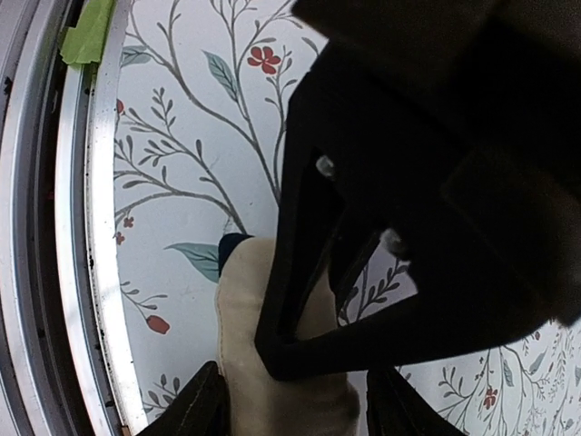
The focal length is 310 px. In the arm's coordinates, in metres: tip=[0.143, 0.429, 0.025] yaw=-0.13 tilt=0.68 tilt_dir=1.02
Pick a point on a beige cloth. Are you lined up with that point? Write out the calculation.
Beige cloth: at (320, 406)
Spot straight below the gripper: (296, 374)
Offset right in the picture ≈ 0.004 m
Offset up in the picture ≈ -0.010 m
Picture right, in the arm's axes = (cos(yaw), sin(yaw)) = (cos(-0.13), sin(-0.13)) = (0.992, -0.130)
Picture up, in the arm's axes = (-sin(yaw), cos(yaw)) = (0.130, 0.992)
Move = offset right × picture right + offset up × picture up = 0.004 × (0.992, -0.130) + (-0.010) × (0.130, 0.992) = (0.003, -0.010) m
Target = tip + move = (0.143, 0.429) + (0.003, -0.010) = (0.146, 0.419) m
Length of the move = √(0.003² + (-0.010)²) = 0.010 m
Lined up (within 0.02 m)? 0.010 < 0.02, so yes
